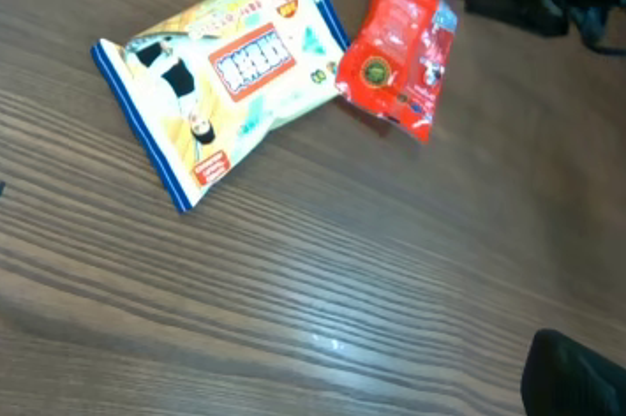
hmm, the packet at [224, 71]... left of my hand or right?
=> Left.
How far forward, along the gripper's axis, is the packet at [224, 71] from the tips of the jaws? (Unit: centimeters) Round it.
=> 35cm.
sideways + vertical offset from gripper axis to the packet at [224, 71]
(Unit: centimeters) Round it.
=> 1cm to the left; 6cm down.
